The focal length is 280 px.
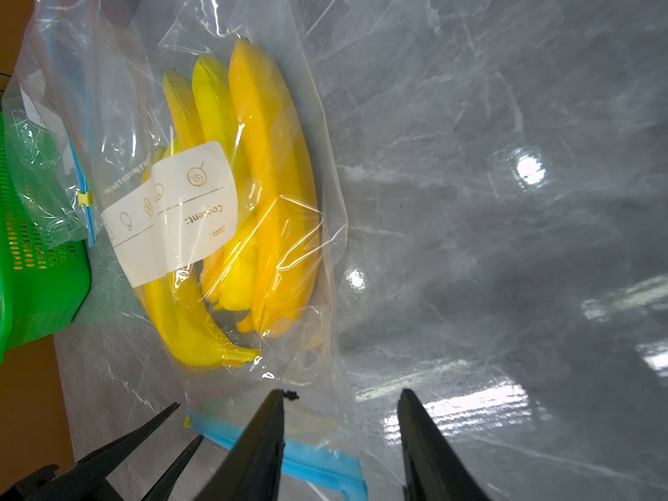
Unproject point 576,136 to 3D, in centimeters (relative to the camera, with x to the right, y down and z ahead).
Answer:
(9.3, -4.1, 10.4)

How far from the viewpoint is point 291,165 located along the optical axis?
16.3cm

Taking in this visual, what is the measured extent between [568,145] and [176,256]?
0.20 m

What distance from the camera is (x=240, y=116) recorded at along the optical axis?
0.534ft

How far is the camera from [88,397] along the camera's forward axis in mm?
524

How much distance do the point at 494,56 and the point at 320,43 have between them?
0.10m

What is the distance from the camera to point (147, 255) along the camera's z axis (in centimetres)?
18.4

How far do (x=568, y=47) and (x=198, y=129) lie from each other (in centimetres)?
17.9

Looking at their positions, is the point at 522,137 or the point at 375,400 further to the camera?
the point at 375,400

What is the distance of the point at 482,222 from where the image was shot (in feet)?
0.41

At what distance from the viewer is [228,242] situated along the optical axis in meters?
0.16

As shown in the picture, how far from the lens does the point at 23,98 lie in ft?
1.21

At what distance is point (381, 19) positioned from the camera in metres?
0.15

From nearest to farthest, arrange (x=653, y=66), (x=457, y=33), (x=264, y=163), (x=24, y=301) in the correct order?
(x=653, y=66), (x=457, y=33), (x=264, y=163), (x=24, y=301)

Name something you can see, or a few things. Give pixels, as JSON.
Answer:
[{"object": "strip", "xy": [318, 459]}]

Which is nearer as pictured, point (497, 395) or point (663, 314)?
point (663, 314)

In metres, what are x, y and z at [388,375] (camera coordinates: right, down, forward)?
(0.031, 0.066, 0.160)

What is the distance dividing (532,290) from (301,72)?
0.571 ft
